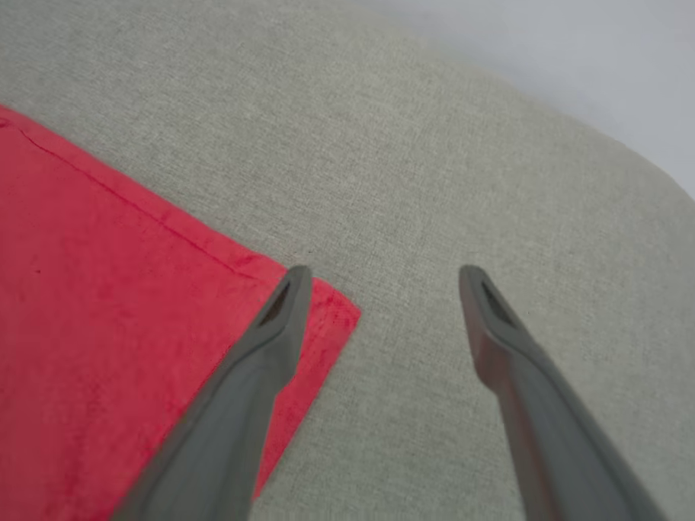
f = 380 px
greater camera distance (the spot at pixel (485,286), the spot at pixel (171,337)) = The spot at pixel (171,337)
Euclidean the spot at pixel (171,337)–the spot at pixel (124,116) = 0.128 metres
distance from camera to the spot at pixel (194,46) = 0.239 metres
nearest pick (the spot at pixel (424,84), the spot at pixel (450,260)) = The spot at pixel (450,260)
